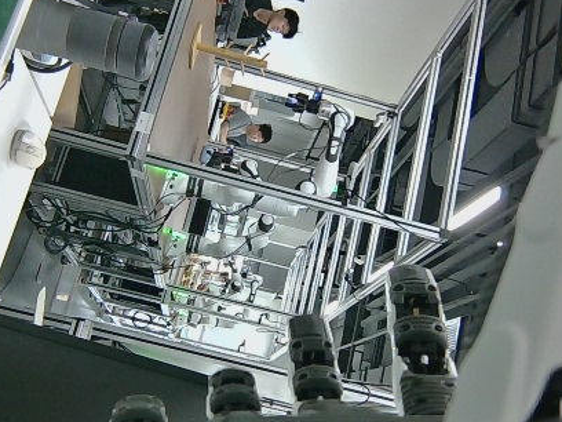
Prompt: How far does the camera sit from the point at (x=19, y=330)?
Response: I'd estimate 0.434 metres.

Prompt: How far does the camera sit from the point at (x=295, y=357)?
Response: I'd estimate 0.260 metres.

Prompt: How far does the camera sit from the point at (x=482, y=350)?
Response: I'd estimate 0.101 metres.

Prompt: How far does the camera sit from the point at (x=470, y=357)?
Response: I'd estimate 0.104 metres.

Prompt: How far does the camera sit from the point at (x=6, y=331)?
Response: I'd estimate 0.434 metres.

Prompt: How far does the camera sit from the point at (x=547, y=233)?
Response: I'd estimate 0.099 metres.

